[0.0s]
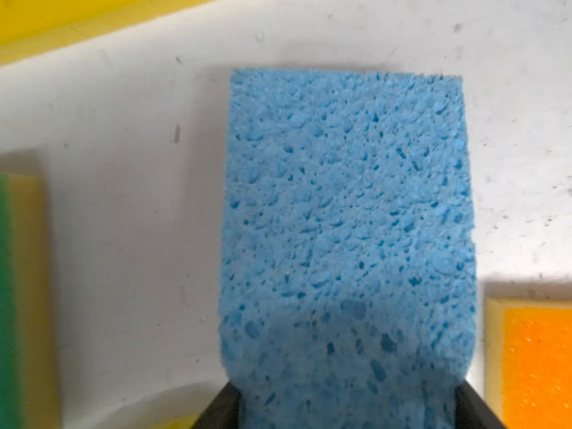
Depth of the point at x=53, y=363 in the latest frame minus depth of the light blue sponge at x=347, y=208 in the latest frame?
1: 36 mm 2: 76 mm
2
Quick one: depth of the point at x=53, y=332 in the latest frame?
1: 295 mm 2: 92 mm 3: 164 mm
3
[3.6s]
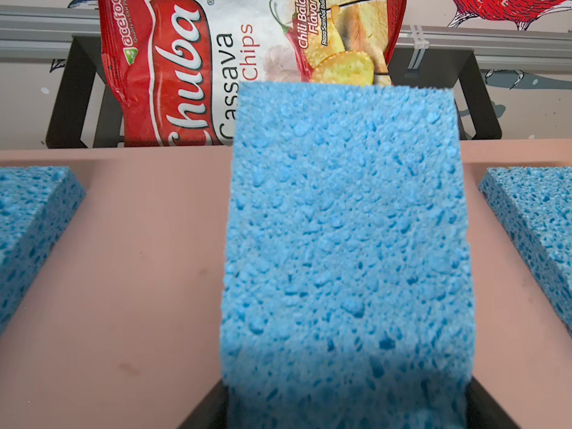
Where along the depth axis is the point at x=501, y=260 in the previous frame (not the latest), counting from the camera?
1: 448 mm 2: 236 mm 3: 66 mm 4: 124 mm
4
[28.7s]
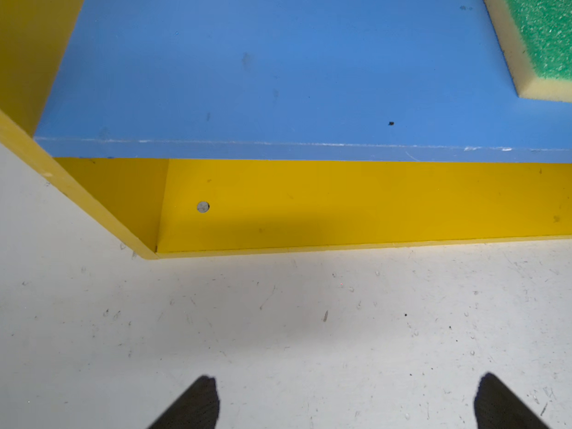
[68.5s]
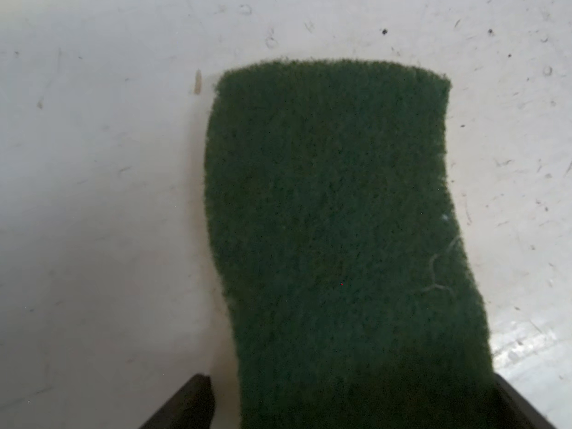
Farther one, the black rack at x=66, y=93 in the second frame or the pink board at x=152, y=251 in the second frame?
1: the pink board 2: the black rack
2
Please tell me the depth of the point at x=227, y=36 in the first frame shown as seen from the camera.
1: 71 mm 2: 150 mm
2
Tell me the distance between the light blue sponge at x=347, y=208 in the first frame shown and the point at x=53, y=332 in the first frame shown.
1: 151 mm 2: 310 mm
1
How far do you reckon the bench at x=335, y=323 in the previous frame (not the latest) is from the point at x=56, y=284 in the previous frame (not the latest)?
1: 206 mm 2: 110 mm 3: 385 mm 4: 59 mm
1
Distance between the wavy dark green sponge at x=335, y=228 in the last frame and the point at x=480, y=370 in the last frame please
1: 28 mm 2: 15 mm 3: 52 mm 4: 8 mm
3
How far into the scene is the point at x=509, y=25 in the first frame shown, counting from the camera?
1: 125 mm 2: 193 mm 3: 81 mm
1
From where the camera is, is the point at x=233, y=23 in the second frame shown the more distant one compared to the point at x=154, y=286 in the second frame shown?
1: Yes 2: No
1
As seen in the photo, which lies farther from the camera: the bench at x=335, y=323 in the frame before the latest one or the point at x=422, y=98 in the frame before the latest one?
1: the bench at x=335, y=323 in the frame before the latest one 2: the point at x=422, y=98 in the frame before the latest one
1
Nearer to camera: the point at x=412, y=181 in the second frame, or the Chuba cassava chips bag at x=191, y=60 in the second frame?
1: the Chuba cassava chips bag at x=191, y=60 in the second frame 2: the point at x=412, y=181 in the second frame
2
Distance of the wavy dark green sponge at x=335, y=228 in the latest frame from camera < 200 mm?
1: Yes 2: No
1
